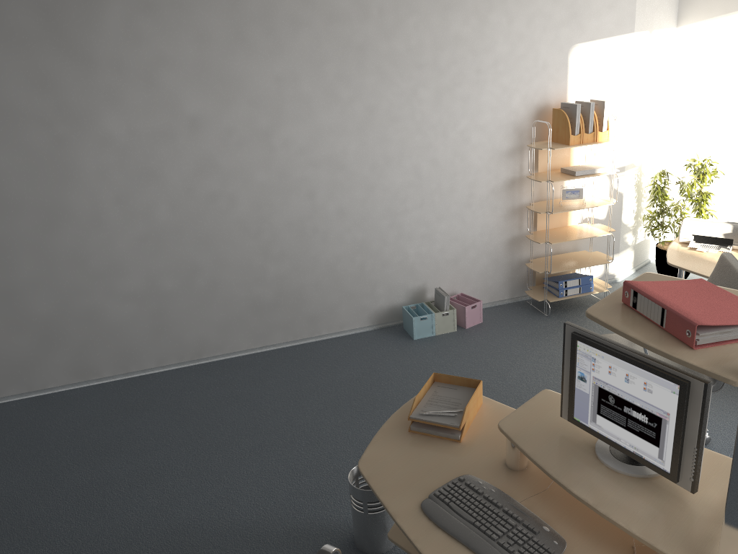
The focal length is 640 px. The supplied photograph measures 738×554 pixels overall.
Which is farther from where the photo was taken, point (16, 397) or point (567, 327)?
point (16, 397)

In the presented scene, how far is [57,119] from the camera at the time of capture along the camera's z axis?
4.15m

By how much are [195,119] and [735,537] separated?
3.91m

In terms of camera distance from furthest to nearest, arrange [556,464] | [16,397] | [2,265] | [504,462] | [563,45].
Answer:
[563,45], [16,397], [2,265], [504,462], [556,464]

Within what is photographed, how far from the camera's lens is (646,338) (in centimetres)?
169

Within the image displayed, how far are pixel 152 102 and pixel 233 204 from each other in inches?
34.6

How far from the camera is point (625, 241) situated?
19.1 feet

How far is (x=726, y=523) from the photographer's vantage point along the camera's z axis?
1591 millimetres

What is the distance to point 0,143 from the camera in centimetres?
410

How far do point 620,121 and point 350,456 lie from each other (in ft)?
11.9

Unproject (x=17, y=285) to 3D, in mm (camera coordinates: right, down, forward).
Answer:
(-2420, 57, 4401)

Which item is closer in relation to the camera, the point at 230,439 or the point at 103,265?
the point at 230,439

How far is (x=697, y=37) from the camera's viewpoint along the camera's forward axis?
5.54m

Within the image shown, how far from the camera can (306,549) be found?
3.06 m

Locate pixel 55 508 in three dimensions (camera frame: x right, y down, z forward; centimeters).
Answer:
(-171, 126, 347)

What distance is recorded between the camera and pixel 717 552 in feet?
5.72

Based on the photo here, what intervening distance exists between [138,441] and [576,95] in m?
4.16

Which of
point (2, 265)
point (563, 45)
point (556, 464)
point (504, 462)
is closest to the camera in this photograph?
point (556, 464)

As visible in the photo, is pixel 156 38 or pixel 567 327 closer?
pixel 567 327

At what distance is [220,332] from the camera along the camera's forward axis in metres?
4.94

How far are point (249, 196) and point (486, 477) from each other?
2.98 metres

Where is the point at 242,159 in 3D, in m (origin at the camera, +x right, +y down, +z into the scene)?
(-0.90, -0.84, 4.57)

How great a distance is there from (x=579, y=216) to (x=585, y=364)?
3.68 meters
